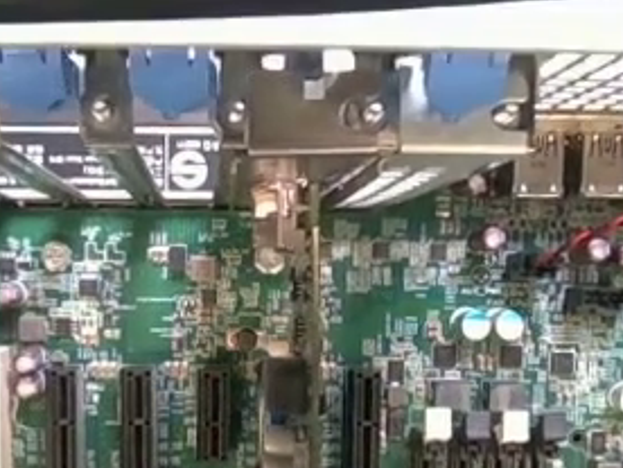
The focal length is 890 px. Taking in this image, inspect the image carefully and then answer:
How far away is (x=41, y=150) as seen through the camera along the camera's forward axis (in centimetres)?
15.3

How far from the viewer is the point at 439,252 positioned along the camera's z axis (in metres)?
0.252

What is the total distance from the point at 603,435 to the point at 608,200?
0.215ft

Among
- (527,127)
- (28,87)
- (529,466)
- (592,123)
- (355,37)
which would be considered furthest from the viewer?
(529,466)

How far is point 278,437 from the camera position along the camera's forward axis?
0.186 meters

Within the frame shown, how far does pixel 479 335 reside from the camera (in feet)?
0.798

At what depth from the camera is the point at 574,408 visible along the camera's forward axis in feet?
0.836

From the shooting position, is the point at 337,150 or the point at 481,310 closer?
the point at 337,150

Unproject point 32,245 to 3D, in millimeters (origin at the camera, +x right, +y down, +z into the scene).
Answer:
(-77, 3, 241)

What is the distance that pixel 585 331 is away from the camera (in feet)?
0.841

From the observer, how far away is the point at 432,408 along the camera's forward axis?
233 mm

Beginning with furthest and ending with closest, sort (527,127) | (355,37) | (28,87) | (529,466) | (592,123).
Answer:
(529,466), (592,123), (527,127), (28,87), (355,37)

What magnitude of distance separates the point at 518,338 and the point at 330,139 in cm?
13.5

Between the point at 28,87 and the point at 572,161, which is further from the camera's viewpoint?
the point at 572,161

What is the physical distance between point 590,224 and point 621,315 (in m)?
0.027

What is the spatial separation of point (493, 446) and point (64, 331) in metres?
0.121

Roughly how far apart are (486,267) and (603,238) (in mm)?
32

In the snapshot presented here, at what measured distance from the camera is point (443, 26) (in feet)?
0.322

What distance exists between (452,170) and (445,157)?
0.017 m

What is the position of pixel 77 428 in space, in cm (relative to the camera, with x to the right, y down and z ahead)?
(-6.3, 5.2, 23.2)

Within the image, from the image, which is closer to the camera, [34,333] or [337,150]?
[337,150]

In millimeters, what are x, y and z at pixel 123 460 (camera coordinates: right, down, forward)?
(-51, 62, 234)

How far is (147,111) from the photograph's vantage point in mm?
136
